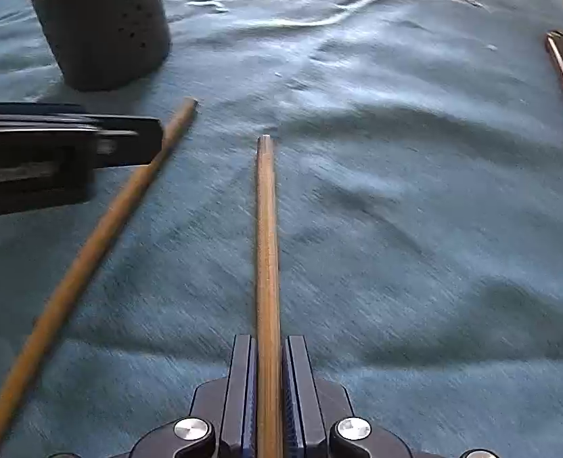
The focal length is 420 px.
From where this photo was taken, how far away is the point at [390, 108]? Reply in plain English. 19.4 cm from the camera.
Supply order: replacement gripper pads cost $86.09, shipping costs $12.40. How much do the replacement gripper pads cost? The replacement gripper pads cost $86.09.
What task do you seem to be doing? I seem to be picking up a wooden stick from a cloth-covered surface, perhaps to put it in the dark container.
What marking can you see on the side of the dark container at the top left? Small dark dots or holes
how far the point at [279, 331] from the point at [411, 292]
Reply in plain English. My estimate is 4.8 cm.
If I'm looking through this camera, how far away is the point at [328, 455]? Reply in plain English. Depth: 7.4 cm.
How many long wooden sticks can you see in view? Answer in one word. Two
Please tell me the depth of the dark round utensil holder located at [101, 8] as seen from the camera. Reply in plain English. 18.2 cm, roughly.
